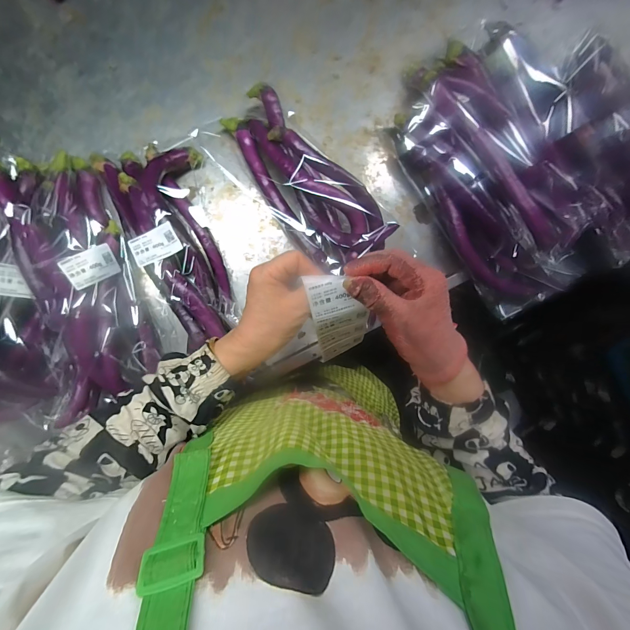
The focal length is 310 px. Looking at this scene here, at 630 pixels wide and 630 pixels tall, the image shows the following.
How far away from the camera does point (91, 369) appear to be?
1.275ft

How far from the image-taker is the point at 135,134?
44.3 cm

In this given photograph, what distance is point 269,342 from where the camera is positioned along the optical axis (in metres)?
0.291

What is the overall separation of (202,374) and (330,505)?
0.155 meters

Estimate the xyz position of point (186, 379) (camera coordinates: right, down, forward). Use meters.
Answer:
(-0.116, 0.058, 0.277)

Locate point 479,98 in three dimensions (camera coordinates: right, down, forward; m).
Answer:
(0.262, -0.346, 0.493)

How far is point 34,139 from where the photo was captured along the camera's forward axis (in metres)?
0.423

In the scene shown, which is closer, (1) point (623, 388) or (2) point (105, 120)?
(2) point (105, 120)

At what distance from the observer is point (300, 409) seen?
30.5cm

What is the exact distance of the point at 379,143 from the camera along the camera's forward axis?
50.0 cm

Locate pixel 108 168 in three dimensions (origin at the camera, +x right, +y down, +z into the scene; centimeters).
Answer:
(-28.2, -19.9, 42.1)

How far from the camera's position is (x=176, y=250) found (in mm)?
391

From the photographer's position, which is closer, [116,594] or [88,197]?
[116,594]

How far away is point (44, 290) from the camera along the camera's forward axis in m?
0.376

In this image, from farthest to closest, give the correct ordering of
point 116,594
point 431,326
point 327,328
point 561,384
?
point 561,384 > point 327,328 > point 431,326 > point 116,594

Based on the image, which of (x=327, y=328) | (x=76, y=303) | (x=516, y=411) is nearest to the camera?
(x=327, y=328)

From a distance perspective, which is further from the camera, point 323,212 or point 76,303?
point 323,212

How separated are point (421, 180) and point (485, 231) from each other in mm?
130

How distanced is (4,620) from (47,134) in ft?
1.742

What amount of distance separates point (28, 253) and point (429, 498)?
1.579ft

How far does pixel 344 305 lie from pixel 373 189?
28.9 cm

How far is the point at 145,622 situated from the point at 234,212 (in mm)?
450

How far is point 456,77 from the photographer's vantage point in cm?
49.4
